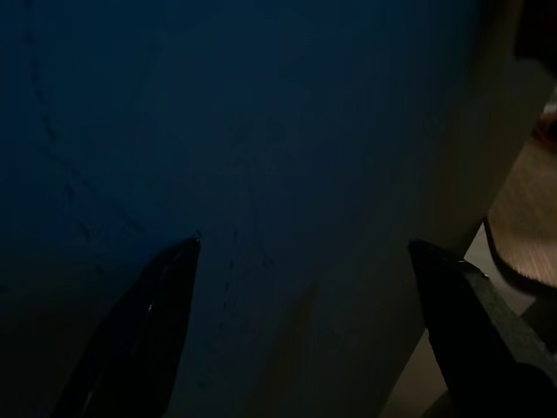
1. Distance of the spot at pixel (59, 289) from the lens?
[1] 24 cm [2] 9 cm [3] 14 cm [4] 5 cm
2
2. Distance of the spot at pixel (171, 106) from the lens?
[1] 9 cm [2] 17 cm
1
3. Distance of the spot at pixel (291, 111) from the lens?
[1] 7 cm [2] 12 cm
2
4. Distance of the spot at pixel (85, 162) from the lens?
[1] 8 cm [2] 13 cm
1
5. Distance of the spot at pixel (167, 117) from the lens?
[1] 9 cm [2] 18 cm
1
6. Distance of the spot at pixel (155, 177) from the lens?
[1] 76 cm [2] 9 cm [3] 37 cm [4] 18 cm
2
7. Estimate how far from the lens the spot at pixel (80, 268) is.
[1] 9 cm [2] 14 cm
1
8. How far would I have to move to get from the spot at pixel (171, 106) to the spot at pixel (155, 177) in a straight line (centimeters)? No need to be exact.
2 cm
